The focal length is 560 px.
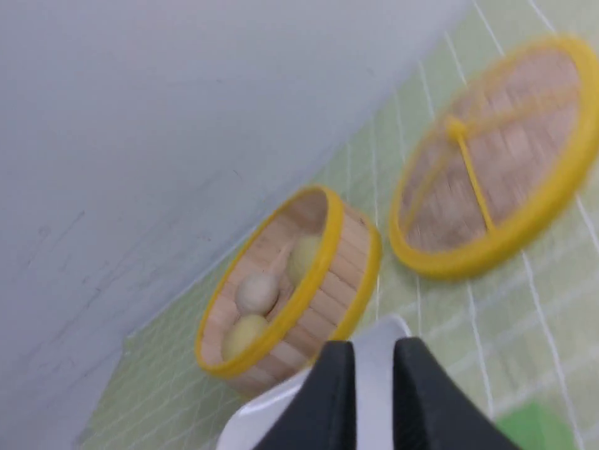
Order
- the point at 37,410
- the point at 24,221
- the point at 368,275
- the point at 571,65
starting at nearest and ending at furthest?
1. the point at 571,65
2. the point at 368,275
3. the point at 24,221
4. the point at 37,410

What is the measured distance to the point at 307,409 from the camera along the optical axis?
0.283 feet

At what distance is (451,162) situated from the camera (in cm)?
44.9

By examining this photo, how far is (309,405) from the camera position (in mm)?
88

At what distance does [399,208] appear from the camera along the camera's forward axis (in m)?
0.498

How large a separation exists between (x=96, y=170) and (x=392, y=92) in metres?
0.430

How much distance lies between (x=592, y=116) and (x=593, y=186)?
4.8 cm

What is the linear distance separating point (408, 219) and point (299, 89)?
367 millimetres

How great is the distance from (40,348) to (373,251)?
0.730m

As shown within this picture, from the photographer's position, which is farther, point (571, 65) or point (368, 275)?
point (368, 275)

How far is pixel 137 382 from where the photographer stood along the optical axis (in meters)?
0.887

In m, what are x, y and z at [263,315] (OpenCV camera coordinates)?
(-0.038, 0.096, 0.604)

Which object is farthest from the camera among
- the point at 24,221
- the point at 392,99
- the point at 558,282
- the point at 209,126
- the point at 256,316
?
the point at 24,221

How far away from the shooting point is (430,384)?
9.2cm

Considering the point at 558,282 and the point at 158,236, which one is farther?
the point at 158,236

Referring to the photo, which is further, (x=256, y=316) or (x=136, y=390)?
(x=136, y=390)

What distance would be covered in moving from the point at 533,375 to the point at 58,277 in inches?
31.61

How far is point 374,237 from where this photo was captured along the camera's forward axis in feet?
1.757

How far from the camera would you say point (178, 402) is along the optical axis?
0.695 metres

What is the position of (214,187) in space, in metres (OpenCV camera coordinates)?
(-0.126, -0.055, 0.857)

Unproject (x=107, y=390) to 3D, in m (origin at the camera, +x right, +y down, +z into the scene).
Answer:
(-0.328, 0.284, 1.003)

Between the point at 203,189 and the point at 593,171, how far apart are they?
0.604m

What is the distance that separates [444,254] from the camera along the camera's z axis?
409 mm
